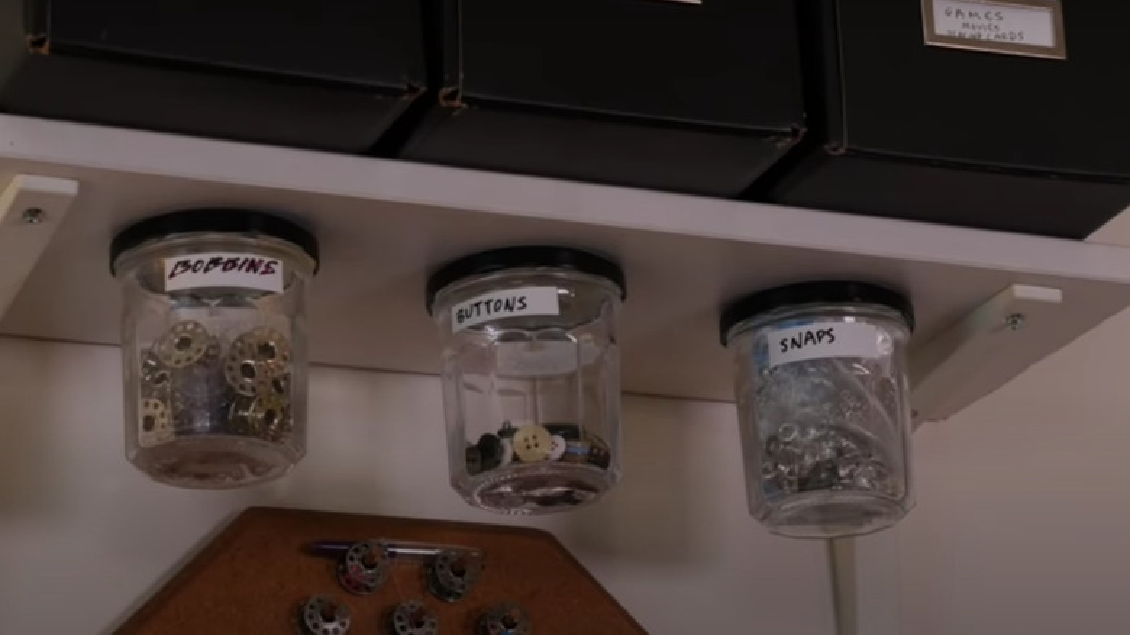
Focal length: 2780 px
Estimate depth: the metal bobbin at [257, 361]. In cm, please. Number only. 99.0
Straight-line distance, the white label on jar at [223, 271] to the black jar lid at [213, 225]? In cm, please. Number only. 1.7
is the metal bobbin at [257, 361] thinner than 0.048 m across Yes
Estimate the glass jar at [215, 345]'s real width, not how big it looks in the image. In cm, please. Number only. 6.5
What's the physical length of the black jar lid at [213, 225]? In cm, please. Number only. 7.1
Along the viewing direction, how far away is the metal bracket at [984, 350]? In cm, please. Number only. 113.0
